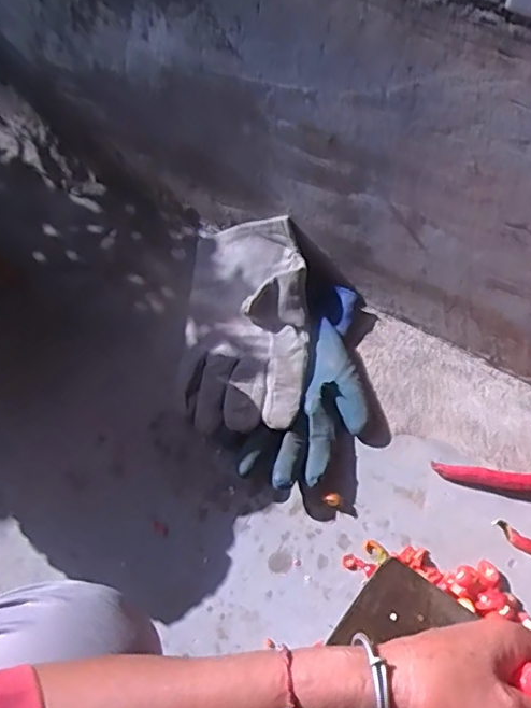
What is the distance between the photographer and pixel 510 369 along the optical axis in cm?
57.7

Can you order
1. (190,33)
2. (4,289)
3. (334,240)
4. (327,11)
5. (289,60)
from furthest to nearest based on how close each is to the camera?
(4,289) > (334,240) > (190,33) > (289,60) > (327,11)

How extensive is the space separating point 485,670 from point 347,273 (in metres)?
0.412

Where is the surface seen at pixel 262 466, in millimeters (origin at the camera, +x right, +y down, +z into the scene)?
(-2, 101, 542)

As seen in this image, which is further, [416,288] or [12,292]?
[12,292]

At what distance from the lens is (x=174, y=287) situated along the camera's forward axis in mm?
676

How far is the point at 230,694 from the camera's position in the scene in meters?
0.283

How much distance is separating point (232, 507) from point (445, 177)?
1.073ft

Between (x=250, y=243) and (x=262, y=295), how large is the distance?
0.219ft

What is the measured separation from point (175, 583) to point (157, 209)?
16.39 inches

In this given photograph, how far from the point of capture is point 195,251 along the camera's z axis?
0.690 meters

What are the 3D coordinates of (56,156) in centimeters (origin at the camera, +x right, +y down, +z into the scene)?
(-26.4, -24.9, 80.1)

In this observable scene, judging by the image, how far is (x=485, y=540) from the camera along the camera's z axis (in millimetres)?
504

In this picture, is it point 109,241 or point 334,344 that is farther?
point 109,241

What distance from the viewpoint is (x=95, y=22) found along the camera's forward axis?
60.3cm

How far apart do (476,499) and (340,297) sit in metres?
0.236

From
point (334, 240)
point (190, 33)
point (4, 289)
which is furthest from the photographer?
point (4, 289)

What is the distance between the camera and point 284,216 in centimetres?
60.9

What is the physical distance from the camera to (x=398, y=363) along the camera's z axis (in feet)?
1.971

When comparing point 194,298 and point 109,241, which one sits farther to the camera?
point 109,241

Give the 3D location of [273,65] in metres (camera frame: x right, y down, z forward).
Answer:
(0.007, -0.230, 0.498)

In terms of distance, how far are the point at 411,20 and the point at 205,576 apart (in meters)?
0.442

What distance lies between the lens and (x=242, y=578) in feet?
1.654
